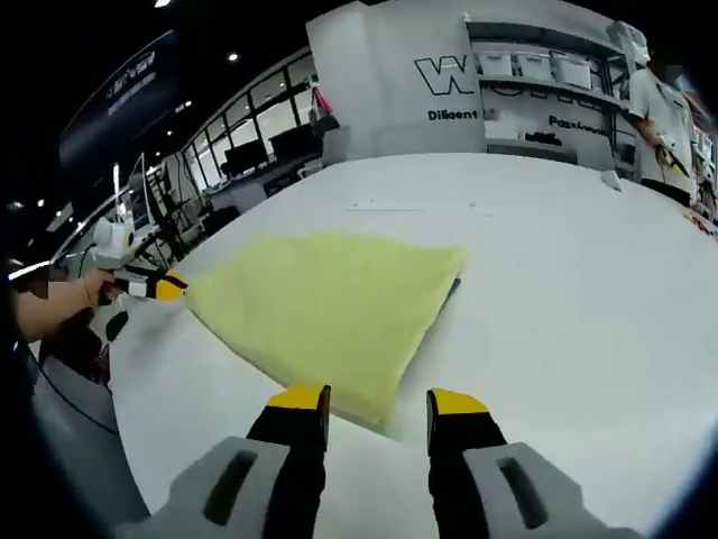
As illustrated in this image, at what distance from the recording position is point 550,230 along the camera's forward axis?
0.873 feet

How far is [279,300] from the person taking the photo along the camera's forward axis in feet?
0.829

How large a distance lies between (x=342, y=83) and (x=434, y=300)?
9.162ft

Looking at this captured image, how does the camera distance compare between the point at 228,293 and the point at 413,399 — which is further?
the point at 228,293

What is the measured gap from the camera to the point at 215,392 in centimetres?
17.1

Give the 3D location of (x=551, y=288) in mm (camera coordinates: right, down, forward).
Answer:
(178, 6, 188)

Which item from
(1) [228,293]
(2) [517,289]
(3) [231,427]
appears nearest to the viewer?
(3) [231,427]

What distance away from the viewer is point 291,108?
2934mm

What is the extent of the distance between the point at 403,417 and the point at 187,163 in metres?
7.051

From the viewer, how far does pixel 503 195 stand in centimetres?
38.3

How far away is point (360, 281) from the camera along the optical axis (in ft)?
0.826

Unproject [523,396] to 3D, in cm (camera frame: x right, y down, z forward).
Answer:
(10.1, 7.7, 12.2)

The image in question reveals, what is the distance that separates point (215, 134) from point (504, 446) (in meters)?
6.100

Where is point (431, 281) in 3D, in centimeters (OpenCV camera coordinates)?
(5.6, -0.1, 22.3)

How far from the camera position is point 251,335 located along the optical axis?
217 mm

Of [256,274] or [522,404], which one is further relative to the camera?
[256,274]

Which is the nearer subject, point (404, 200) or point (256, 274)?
point (256, 274)

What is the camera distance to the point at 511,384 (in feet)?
0.436

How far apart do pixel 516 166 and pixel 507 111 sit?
192.8 cm

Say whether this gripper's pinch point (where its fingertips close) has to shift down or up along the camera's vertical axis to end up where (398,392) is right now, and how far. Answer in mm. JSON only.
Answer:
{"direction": "down", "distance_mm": 21}

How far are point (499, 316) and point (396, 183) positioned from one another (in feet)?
1.514

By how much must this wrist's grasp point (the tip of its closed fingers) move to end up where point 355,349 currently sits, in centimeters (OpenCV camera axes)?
(-2.6, -0.2, 5.3)

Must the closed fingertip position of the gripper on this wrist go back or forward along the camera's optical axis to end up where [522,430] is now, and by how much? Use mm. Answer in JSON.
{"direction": "back", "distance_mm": 23}

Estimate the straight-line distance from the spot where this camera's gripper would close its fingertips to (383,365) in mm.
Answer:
37

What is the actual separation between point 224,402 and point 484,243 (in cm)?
33.3

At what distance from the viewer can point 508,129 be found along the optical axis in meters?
1.356

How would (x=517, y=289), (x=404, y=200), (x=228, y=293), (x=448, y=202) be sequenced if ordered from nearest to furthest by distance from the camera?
(x=517, y=289), (x=228, y=293), (x=448, y=202), (x=404, y=200)
